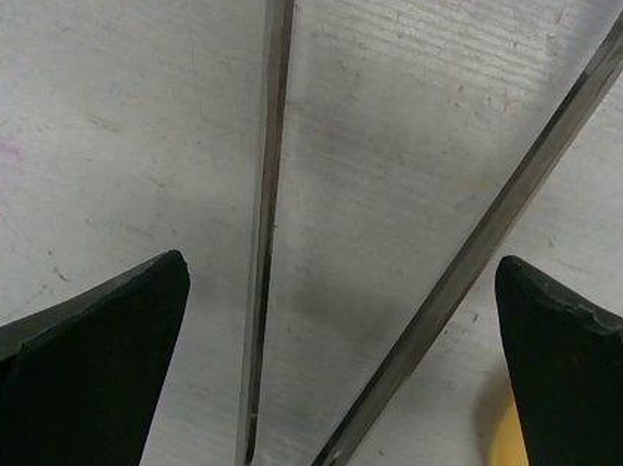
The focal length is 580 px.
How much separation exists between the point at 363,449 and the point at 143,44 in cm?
15.1

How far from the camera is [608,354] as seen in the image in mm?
83

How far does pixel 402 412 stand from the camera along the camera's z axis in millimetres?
196

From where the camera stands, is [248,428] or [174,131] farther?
[248,428]

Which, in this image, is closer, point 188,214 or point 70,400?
point 70,400

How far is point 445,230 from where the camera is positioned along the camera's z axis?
0.179 meters

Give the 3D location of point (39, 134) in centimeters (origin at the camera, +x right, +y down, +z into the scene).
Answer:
(-8.6, -3.1, 18.9)

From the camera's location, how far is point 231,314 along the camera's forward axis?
0.196 meters

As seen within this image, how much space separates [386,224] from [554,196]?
0.053 m

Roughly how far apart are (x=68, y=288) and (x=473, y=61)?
0.493 feet

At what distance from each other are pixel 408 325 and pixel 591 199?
0.229ft

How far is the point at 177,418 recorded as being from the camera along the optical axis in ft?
0.683

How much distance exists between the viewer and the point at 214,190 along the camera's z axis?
186 mm

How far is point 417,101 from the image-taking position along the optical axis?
0.559 feet

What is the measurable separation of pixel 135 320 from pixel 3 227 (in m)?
0.101

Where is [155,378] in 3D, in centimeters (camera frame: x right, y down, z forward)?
(-3.5, 3.3, 13.7)

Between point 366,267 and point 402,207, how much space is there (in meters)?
0.023

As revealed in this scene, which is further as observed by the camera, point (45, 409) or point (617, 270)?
point (617, 270)

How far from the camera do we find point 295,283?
190mm

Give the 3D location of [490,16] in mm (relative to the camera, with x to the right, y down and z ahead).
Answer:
(52, -63, 161)

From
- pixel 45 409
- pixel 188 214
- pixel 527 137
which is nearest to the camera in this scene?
pixel 45 409

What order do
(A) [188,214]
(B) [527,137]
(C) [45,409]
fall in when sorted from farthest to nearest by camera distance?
(A) [188,214] → (B) [527,137] → (C) [45,409]

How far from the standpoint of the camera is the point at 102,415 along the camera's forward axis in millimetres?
110
